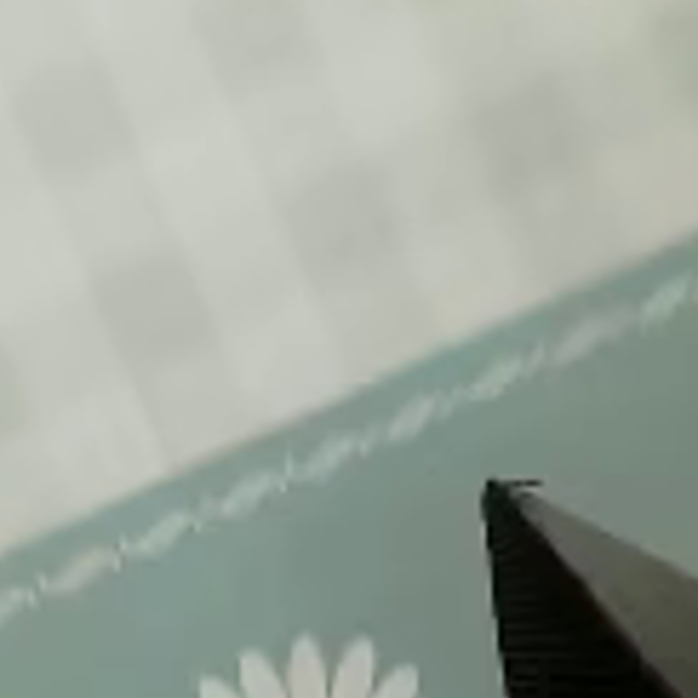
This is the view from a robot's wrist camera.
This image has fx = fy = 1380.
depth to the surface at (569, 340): 54 centimetres
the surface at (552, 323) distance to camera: 54 centimetres
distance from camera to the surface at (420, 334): 53 centimetres
